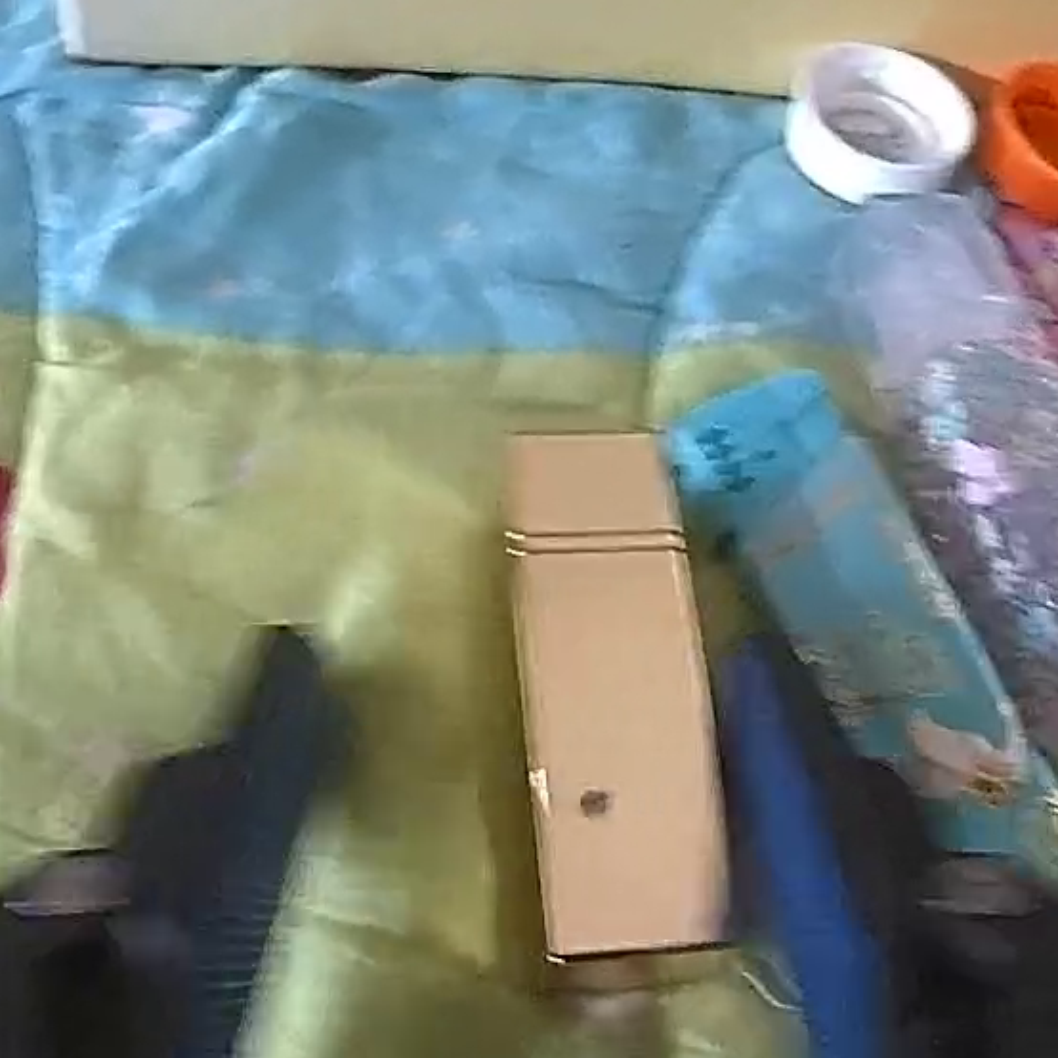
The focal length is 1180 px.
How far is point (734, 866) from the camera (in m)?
0.106
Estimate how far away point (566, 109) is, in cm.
19.9
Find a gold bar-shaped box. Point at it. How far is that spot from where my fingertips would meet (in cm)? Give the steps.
Where the fingertips would meet: pixel (533, 661), depth ≈ 13.1 cm
Gold bar-shaped box: pixel (606, 592), depth ≈ 12.2 cm
Forward = object depth - fingertip depth = 12.2 - 13.1 = -0.9 cm
Right of the fingertips ≈ 0.8 cm
Down from the fingertips ≈ -1.0 cm
Distance = √(forward² + right² + down²) = √((-0.9)² + 0.8² + (-1.0)²) = 1.6 cm
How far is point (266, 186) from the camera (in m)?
0.177
